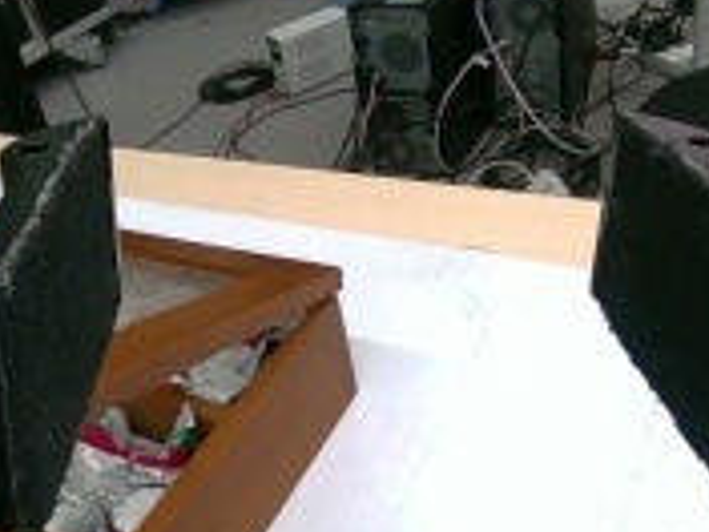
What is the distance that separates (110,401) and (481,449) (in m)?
0.141

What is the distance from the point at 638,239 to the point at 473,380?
0.257 metres

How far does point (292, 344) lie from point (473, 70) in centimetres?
149.3

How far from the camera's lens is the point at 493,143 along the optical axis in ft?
5.941

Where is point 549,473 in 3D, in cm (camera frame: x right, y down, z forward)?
(6.7, 7.2, 31.4)

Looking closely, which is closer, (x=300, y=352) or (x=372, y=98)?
(x=300, y=352)

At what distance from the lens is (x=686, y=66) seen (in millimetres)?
1868

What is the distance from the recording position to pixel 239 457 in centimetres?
28.7

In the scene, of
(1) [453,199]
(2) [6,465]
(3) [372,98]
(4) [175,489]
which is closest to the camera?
(2) [6,465]

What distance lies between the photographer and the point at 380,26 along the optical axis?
1631 millimetres

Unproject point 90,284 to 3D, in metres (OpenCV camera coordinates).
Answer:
(-0.031, 0.002, 0.102)

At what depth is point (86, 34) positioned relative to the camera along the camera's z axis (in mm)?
2629

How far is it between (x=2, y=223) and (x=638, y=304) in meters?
0.071

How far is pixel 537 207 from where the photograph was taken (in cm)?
47.5

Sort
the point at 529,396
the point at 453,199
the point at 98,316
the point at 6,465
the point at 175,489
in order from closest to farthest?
the point at 6,465
the point at 98,316
the point at 175,489
the point at 529,396
the point at 453,199

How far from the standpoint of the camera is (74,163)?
0.318 ft

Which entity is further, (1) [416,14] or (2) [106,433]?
(1) [416,14]

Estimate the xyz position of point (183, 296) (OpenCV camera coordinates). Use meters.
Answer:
(-0.063, 0.011, 0.318)

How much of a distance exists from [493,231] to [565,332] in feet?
0.337

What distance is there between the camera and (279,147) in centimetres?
204.9

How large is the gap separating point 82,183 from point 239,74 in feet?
7.746

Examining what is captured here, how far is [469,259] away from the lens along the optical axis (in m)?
0.418

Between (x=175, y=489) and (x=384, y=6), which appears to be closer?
(x=175, y=489)
